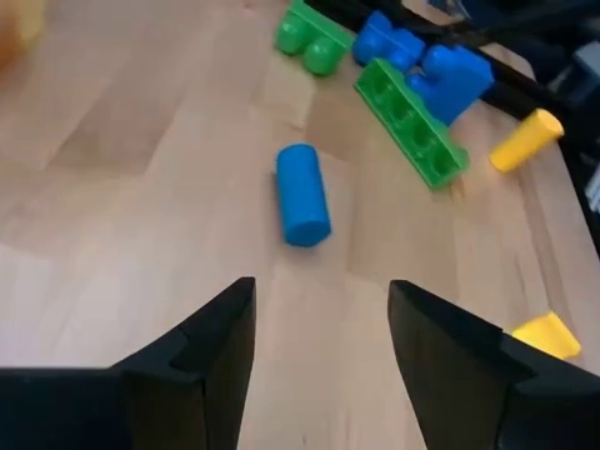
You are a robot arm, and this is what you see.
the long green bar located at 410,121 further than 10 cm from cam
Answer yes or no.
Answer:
yes
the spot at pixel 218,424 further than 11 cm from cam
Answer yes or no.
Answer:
no
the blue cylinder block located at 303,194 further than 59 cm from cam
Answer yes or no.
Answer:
no
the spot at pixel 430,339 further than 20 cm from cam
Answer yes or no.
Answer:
no
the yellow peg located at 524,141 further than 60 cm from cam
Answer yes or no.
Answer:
no
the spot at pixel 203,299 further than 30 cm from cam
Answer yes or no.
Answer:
no
